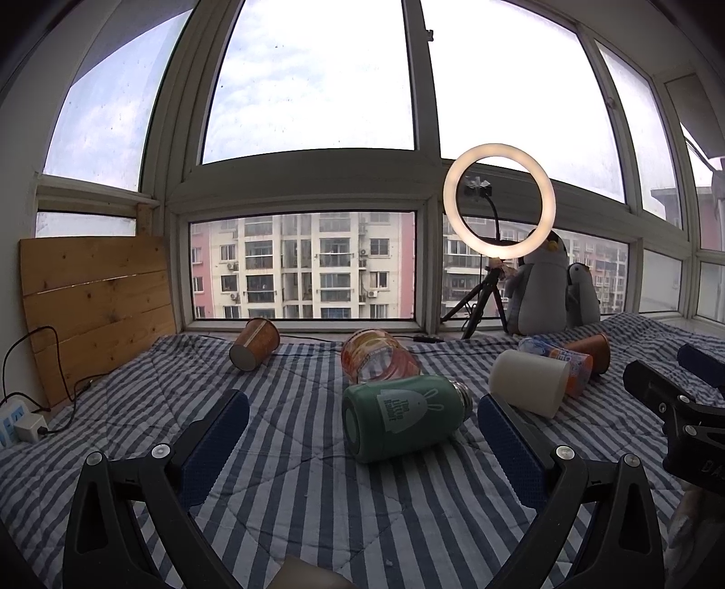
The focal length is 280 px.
what depth is point 401,200 at
No need to be exact. Answer in a sentence.
The depth is 626 millimeters.

At which pixel can you see the green bottle-cup, and how far away, in millimeters? If something is missing from the image, reply "null".
399,415, 218 millimeters

Quick one: depth of the striped blanket at 295,490? No need to be exact. Answer in a sentence. If something is missing from the image, reply "null".
I'd estimate 190 millimeters.

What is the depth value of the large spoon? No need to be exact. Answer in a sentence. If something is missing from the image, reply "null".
null

